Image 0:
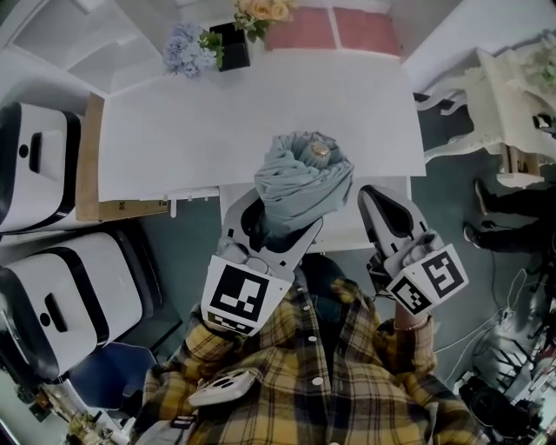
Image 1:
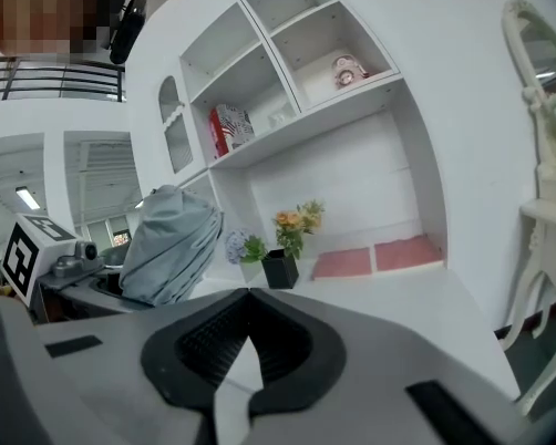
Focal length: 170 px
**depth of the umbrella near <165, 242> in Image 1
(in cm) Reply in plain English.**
It's about 11.1 centimetres away.

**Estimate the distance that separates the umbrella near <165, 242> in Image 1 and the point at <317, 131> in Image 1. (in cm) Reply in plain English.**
approx 62.0 centimetres

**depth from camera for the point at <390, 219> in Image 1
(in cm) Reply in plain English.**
Depth: 59.9 centimetres.

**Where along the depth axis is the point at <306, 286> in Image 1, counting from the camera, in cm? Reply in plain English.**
The depth is 55.1 centimetres.

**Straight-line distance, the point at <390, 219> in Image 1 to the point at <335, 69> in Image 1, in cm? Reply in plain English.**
Roughly 58.0 centimetres in a straight line.

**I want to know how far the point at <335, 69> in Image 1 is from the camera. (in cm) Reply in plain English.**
43.9 centimetres from the camera.

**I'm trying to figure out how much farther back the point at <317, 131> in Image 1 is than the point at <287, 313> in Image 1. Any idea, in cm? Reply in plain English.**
The point at <317, 131> in Image 1 is farther by 49.7 centimetres.

